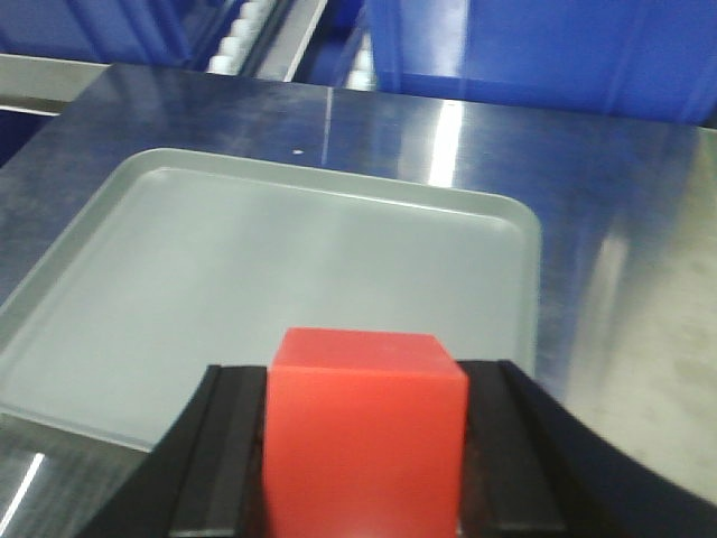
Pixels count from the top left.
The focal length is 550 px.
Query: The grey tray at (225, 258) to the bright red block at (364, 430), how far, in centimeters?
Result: Somewhere around 30.4 cm.
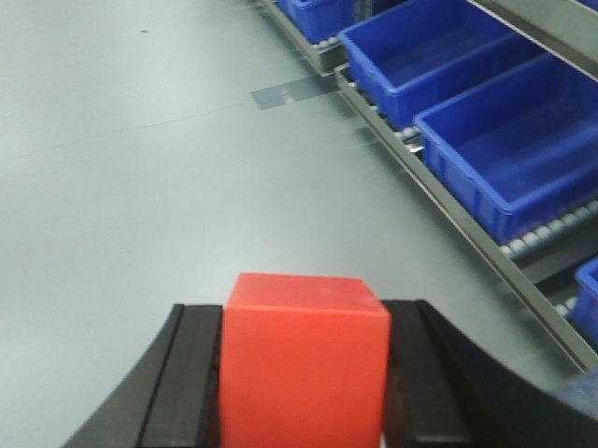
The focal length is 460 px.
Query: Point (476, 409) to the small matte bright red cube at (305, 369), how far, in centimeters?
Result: Somewhere around 3.4 cm.
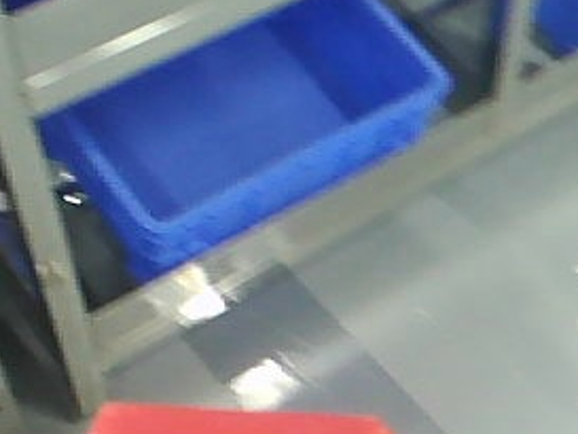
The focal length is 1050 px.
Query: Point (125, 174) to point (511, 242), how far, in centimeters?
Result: Somewhere around 59.6 cm.
